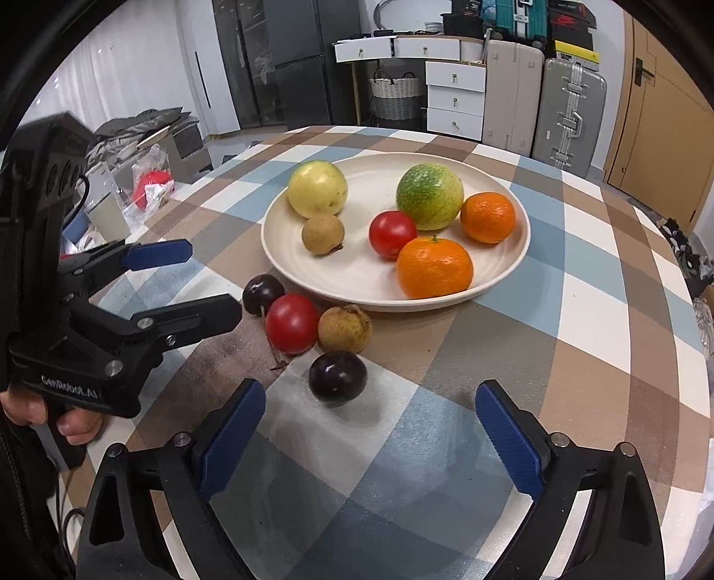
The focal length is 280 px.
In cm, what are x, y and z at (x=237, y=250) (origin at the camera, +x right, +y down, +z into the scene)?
(-11.3, -5.0, 21.1)

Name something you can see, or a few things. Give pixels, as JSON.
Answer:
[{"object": "matte cream plate", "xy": [503, 267]}]

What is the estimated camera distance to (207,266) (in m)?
0.20

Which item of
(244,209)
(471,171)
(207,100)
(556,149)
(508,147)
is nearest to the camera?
(471,171)

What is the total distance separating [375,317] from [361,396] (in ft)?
0.16

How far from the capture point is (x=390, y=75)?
1.49m

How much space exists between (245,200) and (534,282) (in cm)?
29.5

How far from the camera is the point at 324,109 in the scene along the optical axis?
158.7 cm

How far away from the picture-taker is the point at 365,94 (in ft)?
5.16

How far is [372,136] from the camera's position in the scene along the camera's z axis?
36.2 centimetres

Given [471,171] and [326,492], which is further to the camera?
[471,171]

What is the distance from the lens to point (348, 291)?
0.17 metres

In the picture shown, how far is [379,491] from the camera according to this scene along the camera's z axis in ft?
0.33

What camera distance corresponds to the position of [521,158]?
11.86 inches

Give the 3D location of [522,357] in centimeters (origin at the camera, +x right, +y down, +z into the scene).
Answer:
(8.4, 2.7, 13.3)

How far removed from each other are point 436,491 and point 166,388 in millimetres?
167

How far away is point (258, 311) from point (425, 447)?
120mm

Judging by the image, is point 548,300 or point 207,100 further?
point 207,100
